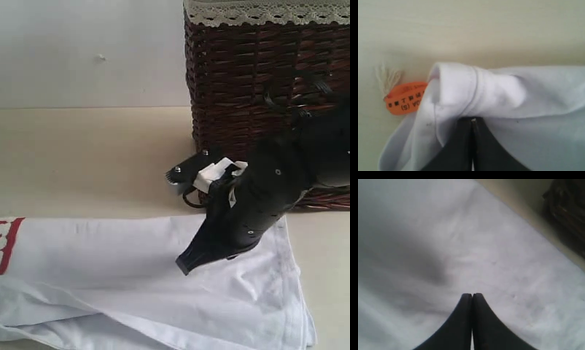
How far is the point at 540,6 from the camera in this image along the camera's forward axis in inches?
4.23

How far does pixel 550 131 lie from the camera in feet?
0.384

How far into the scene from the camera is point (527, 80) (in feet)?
0.358

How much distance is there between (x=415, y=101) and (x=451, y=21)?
5.2 centimetres

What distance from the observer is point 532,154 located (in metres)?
0.122

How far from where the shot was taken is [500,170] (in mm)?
66

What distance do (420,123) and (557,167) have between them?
87 millimetres

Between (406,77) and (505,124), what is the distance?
0.231ft

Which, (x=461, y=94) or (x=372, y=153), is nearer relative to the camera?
(x=461, y=94)

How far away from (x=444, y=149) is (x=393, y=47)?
0.256ft

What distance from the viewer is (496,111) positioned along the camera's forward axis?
0.114 metres

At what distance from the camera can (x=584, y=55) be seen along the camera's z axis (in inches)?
4.30

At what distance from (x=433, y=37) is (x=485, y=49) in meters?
0.034

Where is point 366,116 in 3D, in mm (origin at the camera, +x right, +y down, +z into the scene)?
(-74, 22, 138)

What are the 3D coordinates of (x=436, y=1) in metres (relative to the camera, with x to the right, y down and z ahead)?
(-0.021, -0.050, 0.115)

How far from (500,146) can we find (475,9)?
0.077 m

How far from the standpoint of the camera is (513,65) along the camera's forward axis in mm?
116

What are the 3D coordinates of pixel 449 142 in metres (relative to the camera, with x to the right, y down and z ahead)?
(-0.010, 0.025, 0.087)

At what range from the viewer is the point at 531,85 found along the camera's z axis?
0.359ft
